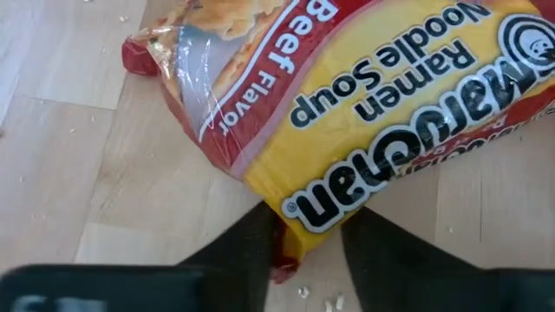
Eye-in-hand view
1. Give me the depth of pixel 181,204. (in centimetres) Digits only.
11.6
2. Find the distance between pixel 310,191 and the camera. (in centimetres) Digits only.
8.3
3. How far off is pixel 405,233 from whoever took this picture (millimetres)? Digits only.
74
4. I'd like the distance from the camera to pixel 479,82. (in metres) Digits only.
0.079
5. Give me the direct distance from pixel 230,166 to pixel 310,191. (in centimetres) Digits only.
2.6
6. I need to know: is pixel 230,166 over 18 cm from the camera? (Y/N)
N
